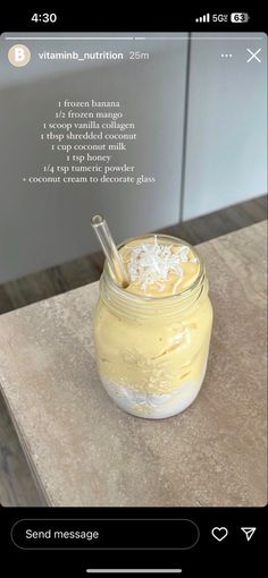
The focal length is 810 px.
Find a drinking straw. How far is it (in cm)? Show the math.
Position in the image: (110, 249)
Opposite edges: (95, 214), (125, 287)
Size in pixels = sqrt((125 - 95)**2 + (287 - 214)**2) = 79 px
Actual size ~ 5.4 cm
Depth = focal length * actual size / size in pixels = 810 * 5.4 / 79 = 55.4 cm
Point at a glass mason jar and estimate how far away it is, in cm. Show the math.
Position in the image: (153, 343)
Opposite edges: (149, 416), (160, 235)
Size in pixels = sqrt((160 - 149)**2 + (416 - 235)**2) = 181 px
Actual size ~ 13.1 cm
Depth = focal length * actual size / size in pixels = 810 * 13.1 / 181 = 58.6 cm
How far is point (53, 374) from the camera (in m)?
0.670
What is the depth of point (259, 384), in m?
0.659
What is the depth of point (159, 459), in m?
0.613
